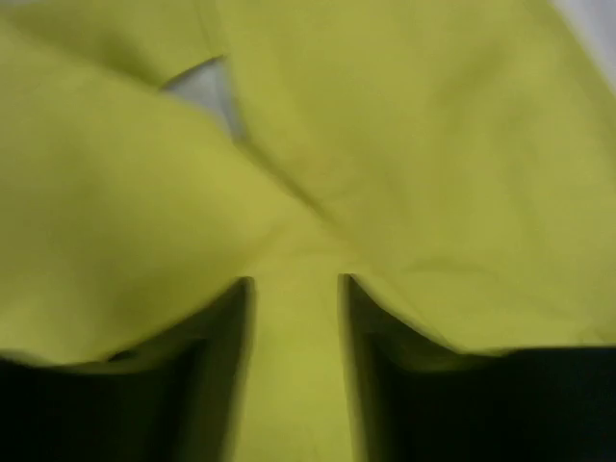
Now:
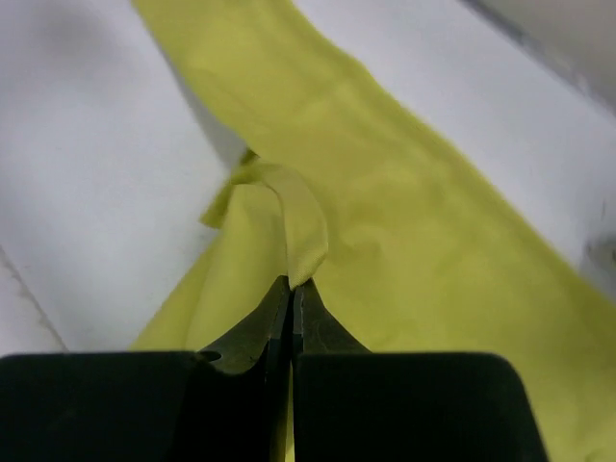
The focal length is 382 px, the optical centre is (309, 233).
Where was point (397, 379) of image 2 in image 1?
on the gripper
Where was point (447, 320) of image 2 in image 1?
[555, 284]
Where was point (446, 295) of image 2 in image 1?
[564, 254]
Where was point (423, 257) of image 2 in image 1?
[553, 198]
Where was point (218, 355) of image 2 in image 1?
on the gripper
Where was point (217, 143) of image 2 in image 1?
out of view
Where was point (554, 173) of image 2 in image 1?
out of view
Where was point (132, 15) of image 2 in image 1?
out of view
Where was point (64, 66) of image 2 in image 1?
out of view
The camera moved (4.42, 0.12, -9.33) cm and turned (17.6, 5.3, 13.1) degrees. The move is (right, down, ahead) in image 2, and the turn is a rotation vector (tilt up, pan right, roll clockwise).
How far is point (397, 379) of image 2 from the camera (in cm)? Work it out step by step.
In image 1: it moves with the camera, so can't triangulate
Estimated depth ≈ 3.2 cm
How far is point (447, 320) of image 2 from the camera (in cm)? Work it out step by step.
In image 1: (555, 284)
Lens distortion: small
With the camera's turn undone = (555, 284) rotated by (-17.6, -5.3, -13.1) degrees = (541, 348)
Shift in x = 541 − 447 = 94 px
Pixels from centre = 541 − 309 = 232 px
Depth = (focal length × move right − pixels from centre × move ahead) ÷ shift = (382 × 4.42 − 232 × (-9.33)) ÷ 94 = (1688.44 − (-2164.56)) ÷ 94 = 3853 ÷ 94 = 41.0 cm
